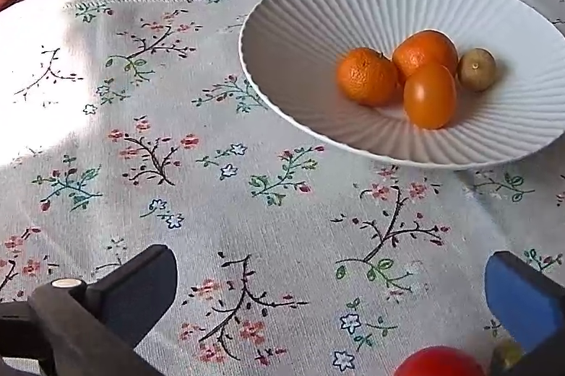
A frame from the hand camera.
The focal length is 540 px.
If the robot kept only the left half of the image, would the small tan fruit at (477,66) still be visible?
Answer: No.
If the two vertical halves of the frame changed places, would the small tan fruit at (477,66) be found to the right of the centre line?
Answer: No.
